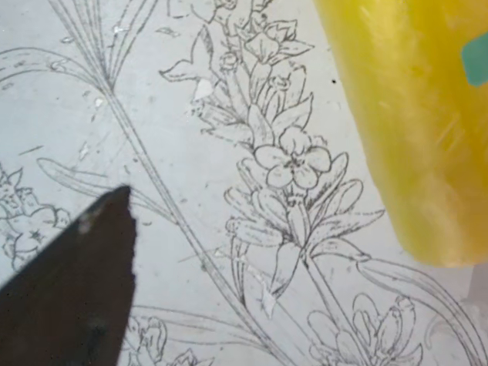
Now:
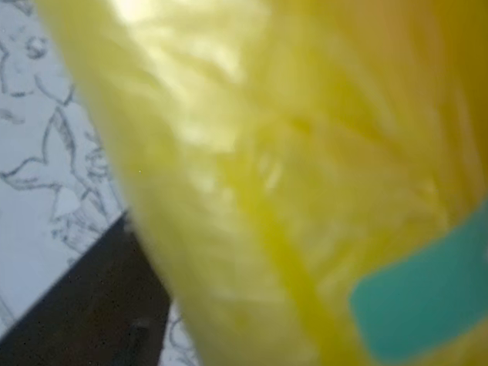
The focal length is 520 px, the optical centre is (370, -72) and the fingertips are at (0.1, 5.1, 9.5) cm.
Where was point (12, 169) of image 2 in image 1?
[168, 68]
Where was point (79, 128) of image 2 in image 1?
[217, 38]
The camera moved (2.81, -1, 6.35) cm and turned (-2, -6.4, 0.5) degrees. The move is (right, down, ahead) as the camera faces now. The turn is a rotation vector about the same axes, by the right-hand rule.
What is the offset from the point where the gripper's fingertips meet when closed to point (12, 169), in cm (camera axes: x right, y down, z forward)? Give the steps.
In image 1: (168, 68)
Lens distortion: small
With the camera's turn undone = (168, 68) rotated by (2, 6.4, -0.5) degrees = (235, 46)
Shift in x = 235 - 12 = 223 px
Pixels from centre = 235 - 370 = -135 px
Depth = (focal length · move right - pixels from centre · move ahead) / shift = (520 · 2.81 - (-135) · 6.35) / 223 = (1461.2 - (-857.25)) / 223 = 2318.45 / 223 = 10.4 cm
Right of the camera ≈ -7.2 cm
Down from the camera ≈ 4.5 cm
From the fingertips = (right, down, depth) - fingertips = (-7.2, 4.5, 10.4) - (0.1, 5.1, 9.5) = (-7.3, -0.6, 0.9) cm
Between the fingers? no
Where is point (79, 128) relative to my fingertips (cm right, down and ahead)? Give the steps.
In image 1: (217, 38)
Lens distortion: small
With the camera's turn undone = (217, 38) rotated by (2, 6.4, -0.5) degrees = (280, 18)
Shift in x = 280 - 79 = 201 px
Pixels from centre = 280 - 370 = -90 px
Depth = (focal length · move right - pixels from centre · move ahead) / shift = (520 · 2.81 - (-90) · 6.35) / 201 = (1461.2 - (-571.5)) / 201 = 2032.7 / 201 = 10.1 cm
Right of the camera ≈ -5.6 cm
Down from the camera ≈ 3.6 cm
From the fingertips = (right, down, depth) - fingertips = (-5.6, 3.6, 10.1) - (0.1, 5.1, 9.5) = (-5.7, -1.5, 0.6) cm
Between the fingers? no
